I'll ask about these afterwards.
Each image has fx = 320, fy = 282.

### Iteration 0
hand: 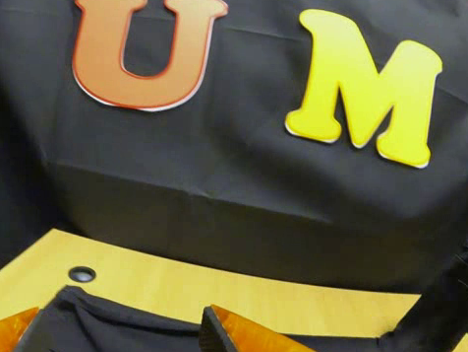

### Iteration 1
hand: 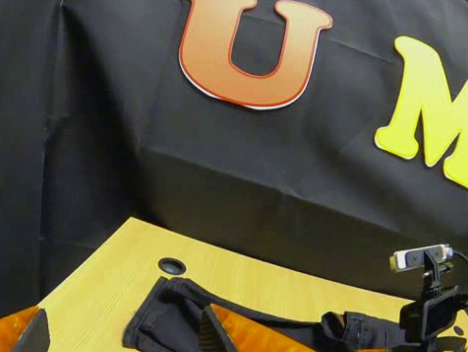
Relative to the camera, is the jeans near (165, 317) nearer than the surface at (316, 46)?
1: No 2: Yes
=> 2: Yes

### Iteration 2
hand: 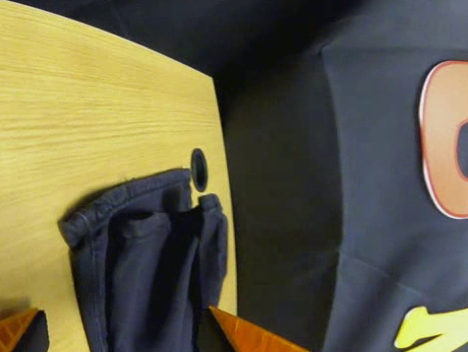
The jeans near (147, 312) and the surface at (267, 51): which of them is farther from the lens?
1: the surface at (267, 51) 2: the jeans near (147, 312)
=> 1: the surface at (267, 51)
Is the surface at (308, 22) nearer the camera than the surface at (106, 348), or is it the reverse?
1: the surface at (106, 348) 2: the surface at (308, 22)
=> 1: the surface at (106, 348)
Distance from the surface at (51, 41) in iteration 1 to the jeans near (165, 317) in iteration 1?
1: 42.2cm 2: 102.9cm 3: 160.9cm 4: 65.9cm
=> 4: 65.9cm
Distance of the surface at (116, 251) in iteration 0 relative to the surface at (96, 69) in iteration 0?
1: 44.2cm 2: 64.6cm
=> 1: 44.2cm
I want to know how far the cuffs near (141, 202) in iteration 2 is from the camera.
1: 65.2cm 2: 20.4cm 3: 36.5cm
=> 2: 20.4cm
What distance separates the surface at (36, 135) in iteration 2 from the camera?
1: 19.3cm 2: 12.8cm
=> 2: 12.8cm
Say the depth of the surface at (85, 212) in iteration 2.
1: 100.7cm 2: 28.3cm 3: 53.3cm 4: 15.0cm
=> 4: 15.0cm
